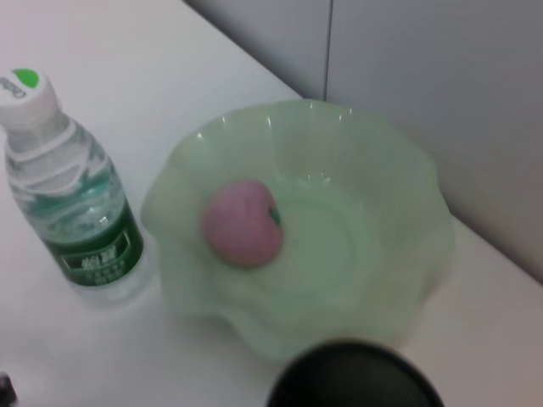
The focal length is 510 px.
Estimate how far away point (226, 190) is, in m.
0.38
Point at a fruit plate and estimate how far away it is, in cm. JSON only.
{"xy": [373, 255], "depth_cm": 40.0}
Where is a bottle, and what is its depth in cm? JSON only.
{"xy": [72, 213], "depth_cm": 30.4}
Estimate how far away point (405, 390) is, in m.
0.25
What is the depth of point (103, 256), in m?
0.34
